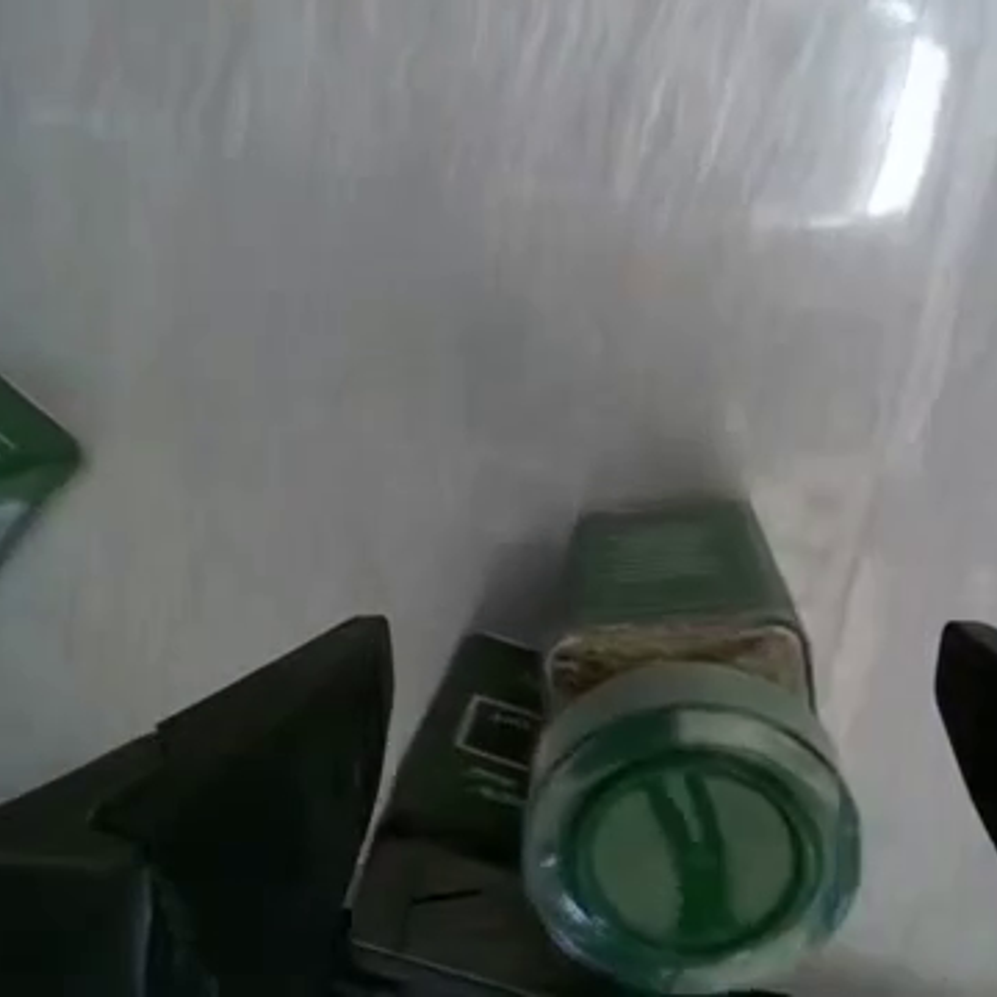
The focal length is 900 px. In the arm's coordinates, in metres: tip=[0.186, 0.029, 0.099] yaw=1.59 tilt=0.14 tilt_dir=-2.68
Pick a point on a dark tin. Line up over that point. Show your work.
Dark tin: at (477, 754)
Going straight down, the gripper lands at: (658, 480)
Offset right in the image ≈ -0.034 m
Offset up in the image ≈ -0.043 m
Image right, in the arm's axes = (cos(yaw), sin(yaw)) = (cos(1.59), sin(1.59)) = (-0.019, 1.000)
Image up, in the arm's axes = (-sin(yaw), cos(yaw)) = (-1.000, -0.019)
Move = offset right × image right + offset up × image up = -0.034 × (-0.019, 1.000) + (-0.043) × (-1.000, -0.019) = (0.044, -0.033) m
Target = tip + move = (0.186, 0.029) + (0.044, -0.033) = (0.230, -0.004) m
Length of the move = √(0.044² + (-0.033)²) = 0.055 m
Already lined up (within 0.02 m)? 0.055 ≥ 0.02, so no
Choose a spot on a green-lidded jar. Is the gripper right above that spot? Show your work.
Green-lidded jar: at (690, 815)
Going straight down, the gripper lands at: (658, 480)
Offset right in the image ≈ 0.003 m
Offset up in the image ≈ -0.019 m
Image right, in the arm's axes = (cos(yaw), sin(yaw)) = (cos(1.59), sin(1.59)) = (-0.019, 1.000)
Image up, in the arm's axes = (-sin(yaw), cos(yaw)) = (-1.000, -0.019)
Move = offset right × image right + offset up × image up = 0.003 × (-0.019, 1.000) + (-0.019) × (-1.000, -0.019) = (0.019, 0.003) m
Target = tip + move = (0.186, 0.029) + (0.019, 0.003) = (0.205, 0.032) m
Length of the move = √(0.019² + 0.003²) = 0.019 m
Lined up (within 0.02 m)? 0.019 < 0.02, so yes
